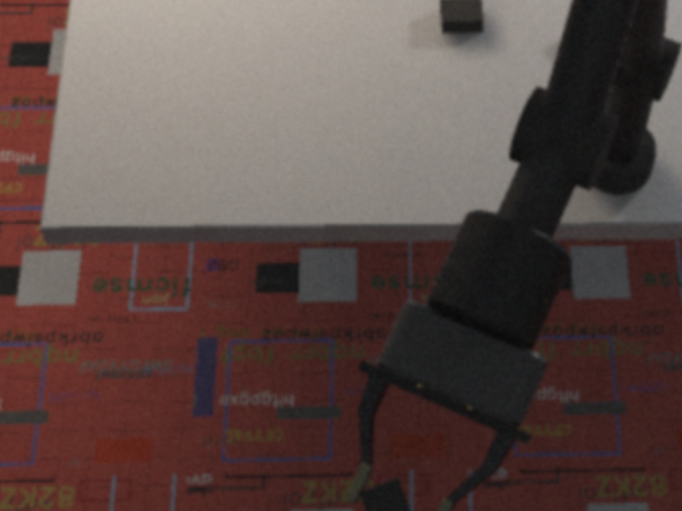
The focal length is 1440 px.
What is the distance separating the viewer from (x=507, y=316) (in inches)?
34.62

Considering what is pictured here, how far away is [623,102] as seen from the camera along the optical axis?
46.73 inches

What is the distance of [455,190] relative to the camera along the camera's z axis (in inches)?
51.32

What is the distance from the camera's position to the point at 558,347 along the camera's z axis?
1934 mm

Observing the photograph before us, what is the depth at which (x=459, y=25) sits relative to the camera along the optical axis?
1.374m

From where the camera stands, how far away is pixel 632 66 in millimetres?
1122

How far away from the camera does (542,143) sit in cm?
91.3

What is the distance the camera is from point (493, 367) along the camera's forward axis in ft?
2.934
